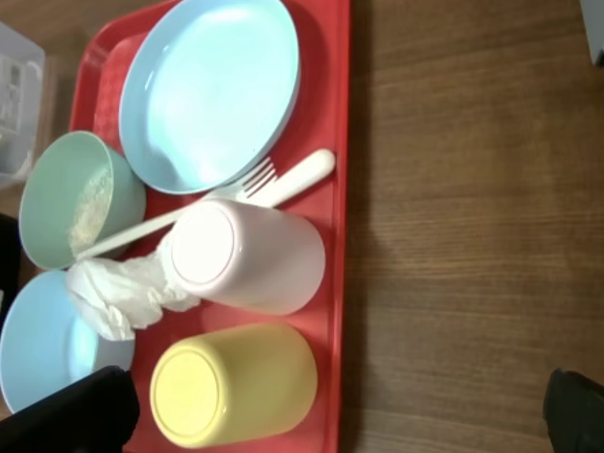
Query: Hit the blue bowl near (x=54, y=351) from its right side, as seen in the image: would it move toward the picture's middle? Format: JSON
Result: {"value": "no"}
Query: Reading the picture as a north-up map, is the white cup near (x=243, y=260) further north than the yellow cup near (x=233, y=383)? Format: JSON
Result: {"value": "yes"}
